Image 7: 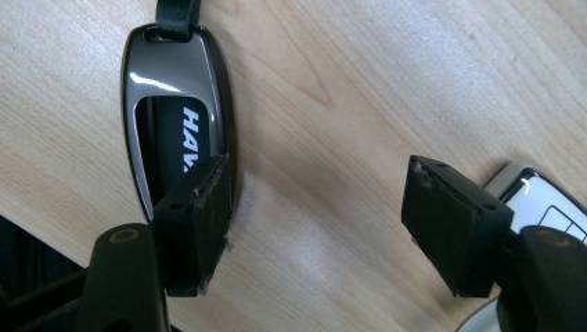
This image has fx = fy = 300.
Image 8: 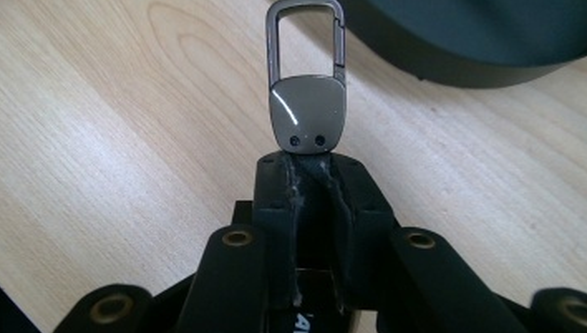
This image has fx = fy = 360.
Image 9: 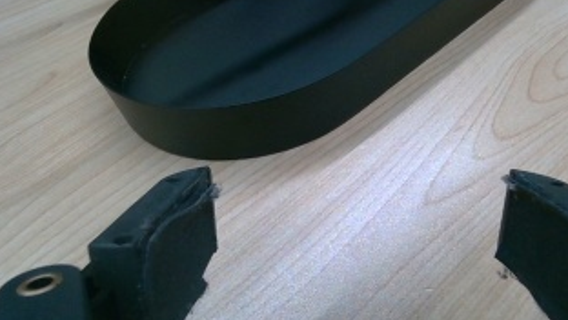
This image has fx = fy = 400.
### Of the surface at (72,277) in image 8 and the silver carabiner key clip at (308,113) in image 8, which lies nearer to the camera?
the silver carabiner key clip at (308,113) in image 8

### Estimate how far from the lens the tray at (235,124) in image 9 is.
6.3 in

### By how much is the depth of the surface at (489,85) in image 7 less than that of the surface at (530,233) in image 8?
1.7 in

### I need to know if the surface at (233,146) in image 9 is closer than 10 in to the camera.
yes

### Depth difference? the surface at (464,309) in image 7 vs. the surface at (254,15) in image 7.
1.5 in

